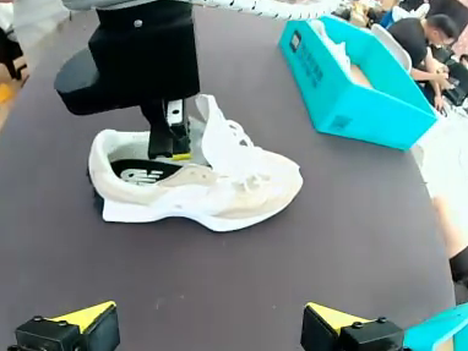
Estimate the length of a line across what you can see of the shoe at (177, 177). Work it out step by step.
Real size ≈ 21.3 cm
Edge pixels: (103, 205), (257, 148)
Size in pixels = √((257 − 103)² + (205 − 148)²) = 164 px
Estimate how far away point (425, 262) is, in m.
0.395
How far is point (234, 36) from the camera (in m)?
0.597
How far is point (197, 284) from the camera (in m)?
0.323
